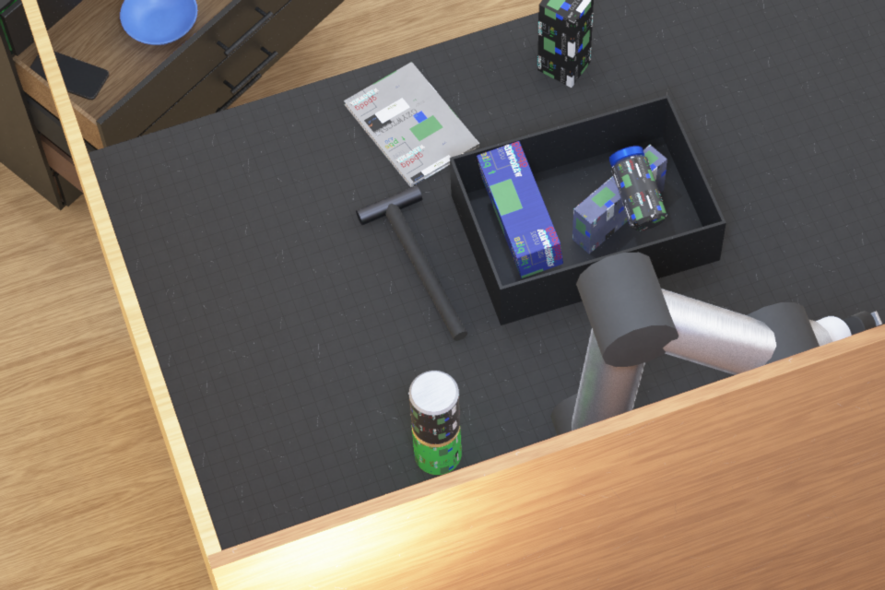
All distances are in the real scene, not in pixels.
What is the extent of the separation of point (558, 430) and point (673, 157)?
593 mm

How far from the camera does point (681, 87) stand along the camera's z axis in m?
3.823

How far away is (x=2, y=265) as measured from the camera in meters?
4.526

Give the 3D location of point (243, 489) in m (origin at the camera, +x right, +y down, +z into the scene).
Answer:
(-0.311, 0.303, 3.479)

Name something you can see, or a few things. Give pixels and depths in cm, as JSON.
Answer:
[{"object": "jar", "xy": [637, 188], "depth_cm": 355.3}, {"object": "box", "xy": [520, 209], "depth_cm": 354.0}]

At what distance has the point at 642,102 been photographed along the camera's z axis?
3.666 metres

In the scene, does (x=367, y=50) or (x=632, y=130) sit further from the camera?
(x=367, y=50)

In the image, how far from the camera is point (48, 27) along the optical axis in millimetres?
4131

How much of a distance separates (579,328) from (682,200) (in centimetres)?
29.8

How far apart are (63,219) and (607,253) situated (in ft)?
4.570

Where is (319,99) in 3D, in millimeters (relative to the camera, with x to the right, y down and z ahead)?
(-212, -337, 3832)

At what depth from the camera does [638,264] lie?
3.039m

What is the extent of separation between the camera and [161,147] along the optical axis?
12.443 feet

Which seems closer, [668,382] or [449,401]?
[449,401]

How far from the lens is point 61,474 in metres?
4.295

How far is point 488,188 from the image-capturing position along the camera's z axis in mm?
3602

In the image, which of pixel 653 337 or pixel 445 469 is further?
pixel 445 469

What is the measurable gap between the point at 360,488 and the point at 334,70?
148.7 centimetres
